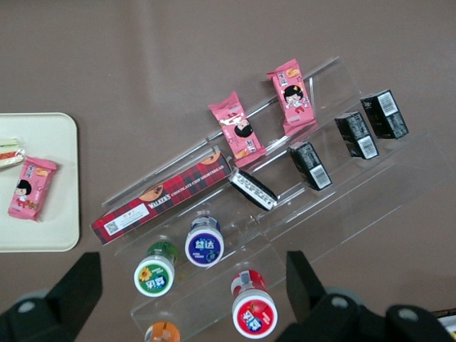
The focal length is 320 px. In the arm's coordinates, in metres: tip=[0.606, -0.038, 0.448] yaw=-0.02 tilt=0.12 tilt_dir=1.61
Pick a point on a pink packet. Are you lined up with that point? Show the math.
Pink packet: at (246, 147)
Where the gripper would land: (213, 177)
Gap right in the picture: about 0.057 m
Gap up in the picture: about 0.045 m
Picture right, in the arm's axes = (cos(yaw), sin(yaw)) = (cos(-0.02), sin(-0.02)) = (1.000, -0.020)
Picture up, in the arm's axes = (-sin(yaw), cos(yaw)) = (0.020, 1.000)
Move = gap right * picture right + gap up * picture up = 0.057 * (1.000, -0.020) + 0.045 * (0.020, 1.000) = (0.058, 0.044) m
New position = tip + move = (0.606, -0.038) + (0.058, 0.044) = (0.664, 0.006) m
Length of the move = sqrt(0.058^2 + 0.044^2) = 0.073 m
Lined up (within 0.02 m)? 0.073 >= 0.02, so no
